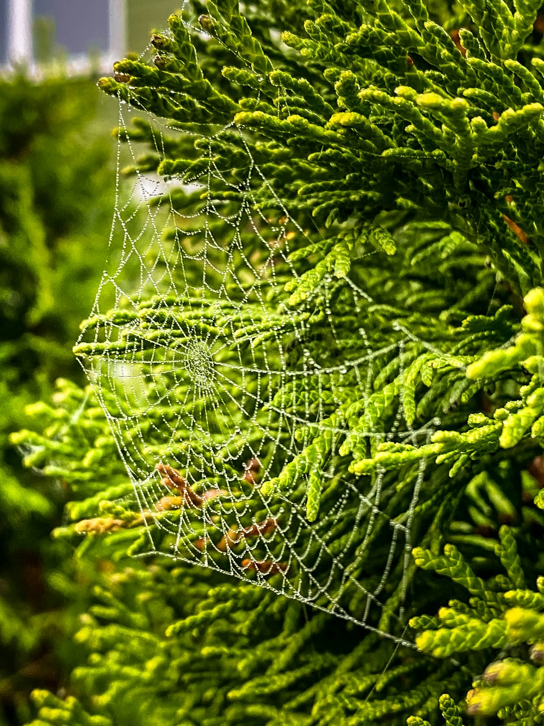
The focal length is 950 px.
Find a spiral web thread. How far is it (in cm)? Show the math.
Location: (238, 398)
Edges: (122, 108), (394, 638)
Span in the image = √((394 - 122)² + (638 - 108)²) = 596 px
Actual span ≈ 19.0 cm
Distance from the camera = focal length · actual span / span in the image = 950 · 19.0 / 596 = 30.3 cm
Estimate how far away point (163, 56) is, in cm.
26.6
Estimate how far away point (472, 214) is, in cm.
26.5
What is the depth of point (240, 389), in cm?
30.4
